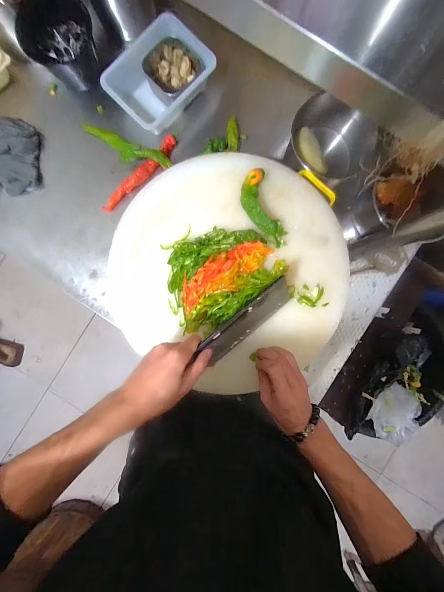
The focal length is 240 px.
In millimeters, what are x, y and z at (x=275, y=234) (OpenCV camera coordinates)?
(92, -105, 408)

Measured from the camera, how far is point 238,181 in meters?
0.412

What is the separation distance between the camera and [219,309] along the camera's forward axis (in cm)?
40.1

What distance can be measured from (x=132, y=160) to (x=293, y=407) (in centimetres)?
56.8

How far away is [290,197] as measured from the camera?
416 millimetres

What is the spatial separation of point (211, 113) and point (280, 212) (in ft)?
1.192

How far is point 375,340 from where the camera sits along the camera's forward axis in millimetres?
678

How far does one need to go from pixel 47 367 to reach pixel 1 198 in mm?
1112

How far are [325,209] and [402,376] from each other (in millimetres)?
668

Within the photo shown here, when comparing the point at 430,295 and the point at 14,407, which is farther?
the point at 14,407

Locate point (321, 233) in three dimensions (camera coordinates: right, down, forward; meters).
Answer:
(0.174, -0.109, 0.416)

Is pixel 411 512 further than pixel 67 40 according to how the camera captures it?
Yes

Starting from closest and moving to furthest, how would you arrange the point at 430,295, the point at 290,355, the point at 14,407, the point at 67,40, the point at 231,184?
the point at 290,355 < the point at 231,184 < the point at 67,40 < the point at 430,295 < the point at 14,407

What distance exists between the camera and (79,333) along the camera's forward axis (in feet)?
4.351

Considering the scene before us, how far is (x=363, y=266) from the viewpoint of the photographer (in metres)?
0.534

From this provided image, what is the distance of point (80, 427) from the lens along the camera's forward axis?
0.865 feet

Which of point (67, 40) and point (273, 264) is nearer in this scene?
point (273, 264)

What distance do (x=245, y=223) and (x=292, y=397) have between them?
290 millimetres

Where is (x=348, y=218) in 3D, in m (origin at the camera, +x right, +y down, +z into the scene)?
(0.289, -0.177, 0.544)

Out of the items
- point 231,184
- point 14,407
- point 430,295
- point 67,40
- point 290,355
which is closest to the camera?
point 290,355

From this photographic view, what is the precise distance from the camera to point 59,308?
134.3 centimetres

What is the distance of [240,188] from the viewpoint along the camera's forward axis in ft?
1.357

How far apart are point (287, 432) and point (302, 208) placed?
365 mm
